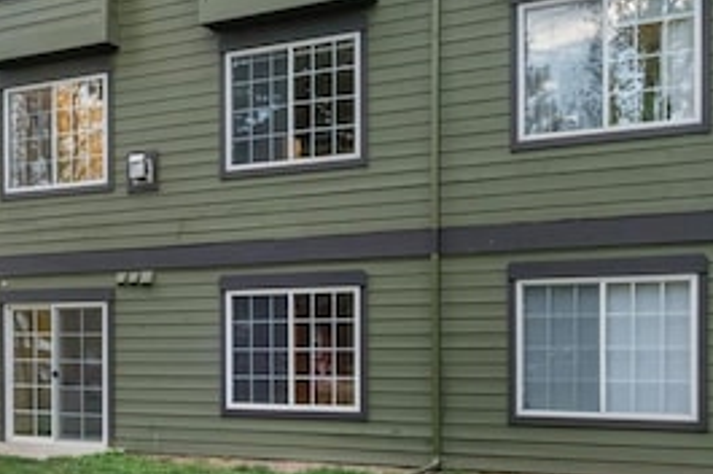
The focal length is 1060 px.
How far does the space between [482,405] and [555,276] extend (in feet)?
4.91

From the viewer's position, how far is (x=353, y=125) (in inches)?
460

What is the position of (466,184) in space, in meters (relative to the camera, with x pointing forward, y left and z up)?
(11.16, -1.09, 0.55)

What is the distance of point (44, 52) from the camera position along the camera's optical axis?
42.6 ft

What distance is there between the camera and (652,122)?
10519 millimetres

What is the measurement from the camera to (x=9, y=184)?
1366 centimetres

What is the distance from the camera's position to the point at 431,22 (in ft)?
36.7

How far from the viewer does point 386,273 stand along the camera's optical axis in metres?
11.5

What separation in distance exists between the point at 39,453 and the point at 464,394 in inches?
203

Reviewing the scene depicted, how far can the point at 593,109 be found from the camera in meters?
10.7

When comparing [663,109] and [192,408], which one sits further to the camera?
[192,408]

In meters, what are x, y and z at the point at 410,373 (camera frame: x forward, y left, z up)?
(11.42, -0.52, -1.40)

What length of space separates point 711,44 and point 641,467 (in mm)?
3914

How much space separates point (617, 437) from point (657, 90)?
10.7ft

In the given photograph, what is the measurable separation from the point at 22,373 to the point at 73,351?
0.92 m

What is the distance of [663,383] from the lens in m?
10.5

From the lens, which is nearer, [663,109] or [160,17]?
[663,109]

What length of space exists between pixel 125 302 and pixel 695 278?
21.1ft

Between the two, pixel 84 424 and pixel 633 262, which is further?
pixel 84 424

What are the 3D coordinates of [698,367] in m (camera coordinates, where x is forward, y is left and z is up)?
(10.27, -2.99, -1.14)

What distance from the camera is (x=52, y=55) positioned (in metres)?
13.1
